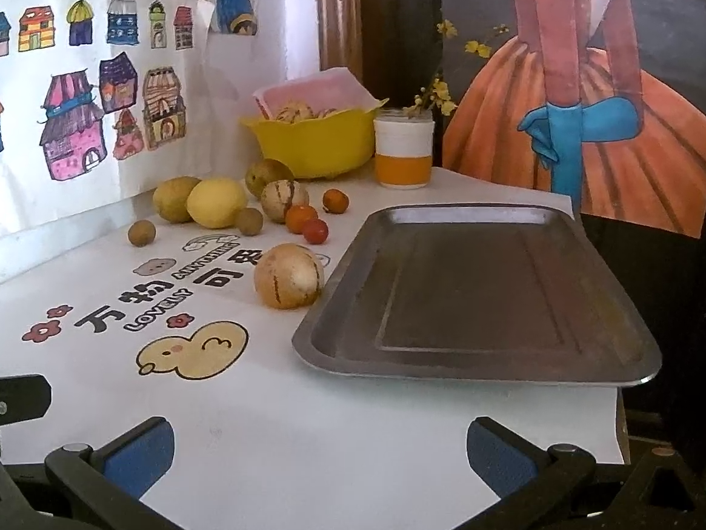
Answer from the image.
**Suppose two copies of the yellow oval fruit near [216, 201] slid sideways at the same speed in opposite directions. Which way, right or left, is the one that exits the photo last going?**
right

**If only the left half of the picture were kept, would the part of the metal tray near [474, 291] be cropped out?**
yes

